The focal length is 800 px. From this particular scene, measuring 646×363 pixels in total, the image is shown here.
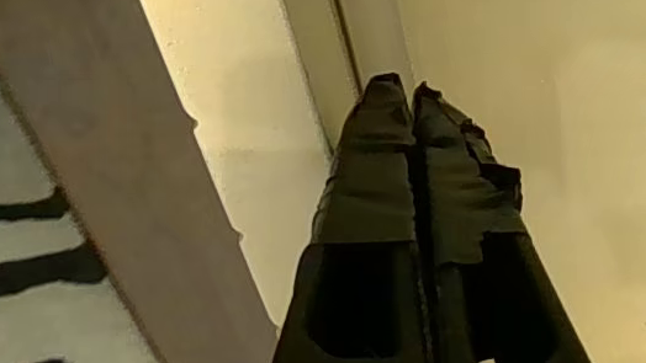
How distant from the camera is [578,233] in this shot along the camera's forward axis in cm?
27.0

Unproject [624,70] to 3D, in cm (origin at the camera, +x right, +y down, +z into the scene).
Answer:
(9.0, -3.3, 23.4)

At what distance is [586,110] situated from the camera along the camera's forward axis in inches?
9.54

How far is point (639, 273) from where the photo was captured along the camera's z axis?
11.01 inches

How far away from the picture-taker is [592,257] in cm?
27.6

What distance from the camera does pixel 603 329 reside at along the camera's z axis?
0.29 metres

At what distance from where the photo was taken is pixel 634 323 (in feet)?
0.96

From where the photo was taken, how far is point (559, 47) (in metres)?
0.23

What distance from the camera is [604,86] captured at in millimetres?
238

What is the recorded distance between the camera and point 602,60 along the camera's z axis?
23.3 cm
